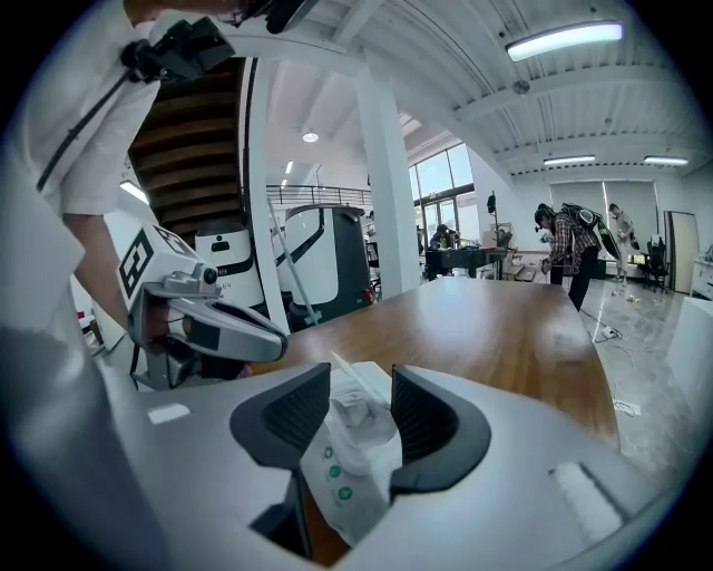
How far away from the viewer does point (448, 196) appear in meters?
5.499

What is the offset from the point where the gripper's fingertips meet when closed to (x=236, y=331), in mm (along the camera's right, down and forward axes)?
(-80, -18, -4)

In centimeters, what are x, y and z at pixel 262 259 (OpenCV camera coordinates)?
(-54.6, -13.4, 87.8)

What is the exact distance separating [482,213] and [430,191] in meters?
2.427

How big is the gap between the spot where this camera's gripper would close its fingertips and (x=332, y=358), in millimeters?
220

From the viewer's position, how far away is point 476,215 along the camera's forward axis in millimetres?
4878

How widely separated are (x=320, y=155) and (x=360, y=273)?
6905 mm

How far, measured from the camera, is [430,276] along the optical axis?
63.57 inches

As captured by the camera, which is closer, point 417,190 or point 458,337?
point 458,337

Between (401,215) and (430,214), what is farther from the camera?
(430,214)

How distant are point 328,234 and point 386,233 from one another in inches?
18.43

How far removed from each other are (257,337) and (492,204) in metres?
3.137

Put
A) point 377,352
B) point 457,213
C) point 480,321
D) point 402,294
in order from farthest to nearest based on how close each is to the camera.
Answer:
point 457,213, point 402,294, point 480,321, point 377,352

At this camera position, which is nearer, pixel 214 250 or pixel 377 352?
pixel 377 352

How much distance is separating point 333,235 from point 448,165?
662.3cm

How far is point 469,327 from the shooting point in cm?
33.3

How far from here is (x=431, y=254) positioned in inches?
59.64

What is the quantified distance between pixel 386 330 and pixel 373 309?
14.9 centimetres

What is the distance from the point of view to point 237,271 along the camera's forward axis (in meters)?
1.357

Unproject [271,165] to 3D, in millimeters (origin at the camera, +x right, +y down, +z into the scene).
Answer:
(-3396, -4581, 5359)

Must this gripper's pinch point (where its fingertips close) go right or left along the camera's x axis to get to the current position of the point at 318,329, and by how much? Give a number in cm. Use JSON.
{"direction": "left", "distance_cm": 10.0}

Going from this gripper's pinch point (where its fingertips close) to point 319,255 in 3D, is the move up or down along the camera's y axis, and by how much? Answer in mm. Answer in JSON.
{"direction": "up", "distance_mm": 266}

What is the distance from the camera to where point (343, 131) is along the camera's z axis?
16.017 ft

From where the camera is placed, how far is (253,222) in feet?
2.720

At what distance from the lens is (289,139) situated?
4838mm

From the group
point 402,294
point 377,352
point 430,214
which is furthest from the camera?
point 430,214

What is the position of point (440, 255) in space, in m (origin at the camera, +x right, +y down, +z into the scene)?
(0.750, -0.244, 1.430)
